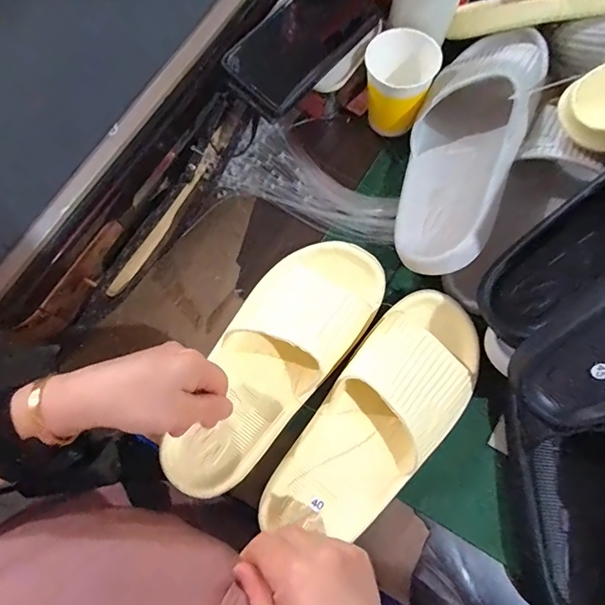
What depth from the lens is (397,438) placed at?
389 mm

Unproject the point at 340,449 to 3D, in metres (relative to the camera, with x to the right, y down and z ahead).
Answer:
(0.034, 0.129, 0.383)

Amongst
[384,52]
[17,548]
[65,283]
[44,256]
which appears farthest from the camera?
[384,52]

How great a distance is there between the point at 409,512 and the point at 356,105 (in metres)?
0.425

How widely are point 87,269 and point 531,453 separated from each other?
1.415 feet

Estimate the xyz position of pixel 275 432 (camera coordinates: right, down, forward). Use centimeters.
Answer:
(-2.3, 11.4, 38.2)

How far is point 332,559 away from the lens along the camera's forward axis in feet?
0.947

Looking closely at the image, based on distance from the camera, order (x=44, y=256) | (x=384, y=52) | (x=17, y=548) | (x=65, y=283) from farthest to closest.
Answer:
(x=384, y=52) → (x=65, y=283) → (x=44, y=256) → (x=17, y=548)

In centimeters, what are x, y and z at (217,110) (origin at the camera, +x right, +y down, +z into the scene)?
(-8.8, -19.9, 45.4)

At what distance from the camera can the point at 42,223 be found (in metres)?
0.343

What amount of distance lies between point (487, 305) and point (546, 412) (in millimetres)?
96

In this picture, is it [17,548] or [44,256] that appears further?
[44,256]

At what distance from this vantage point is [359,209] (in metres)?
0.456

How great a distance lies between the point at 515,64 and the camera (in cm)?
39.3

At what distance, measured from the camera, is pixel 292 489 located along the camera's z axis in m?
0.374

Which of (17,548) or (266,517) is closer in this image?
(17,548)

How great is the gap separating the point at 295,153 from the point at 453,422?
315 mm

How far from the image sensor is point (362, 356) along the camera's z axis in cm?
37.2

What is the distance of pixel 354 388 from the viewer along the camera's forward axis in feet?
1.303

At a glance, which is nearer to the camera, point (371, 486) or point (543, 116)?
point (371, 486)

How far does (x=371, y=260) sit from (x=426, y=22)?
0.811 ft

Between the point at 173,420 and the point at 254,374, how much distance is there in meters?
0.091

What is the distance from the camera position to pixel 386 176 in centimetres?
47.3
